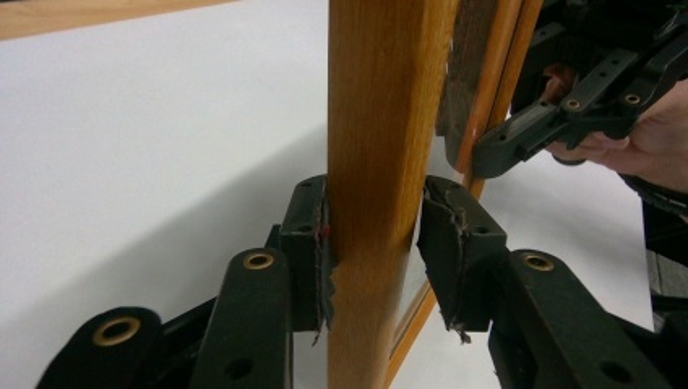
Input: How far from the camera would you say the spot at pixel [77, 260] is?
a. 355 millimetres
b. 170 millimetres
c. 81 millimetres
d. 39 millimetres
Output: b.
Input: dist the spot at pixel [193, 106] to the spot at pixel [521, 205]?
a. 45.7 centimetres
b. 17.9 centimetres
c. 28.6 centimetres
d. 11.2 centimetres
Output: c.
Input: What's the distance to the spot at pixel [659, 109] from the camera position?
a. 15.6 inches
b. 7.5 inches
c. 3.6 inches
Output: b.
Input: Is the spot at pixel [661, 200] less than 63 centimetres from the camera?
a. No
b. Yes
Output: b.
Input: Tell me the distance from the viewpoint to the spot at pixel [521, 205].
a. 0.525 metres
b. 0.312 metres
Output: b.
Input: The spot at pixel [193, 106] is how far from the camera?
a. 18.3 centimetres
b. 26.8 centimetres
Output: b.
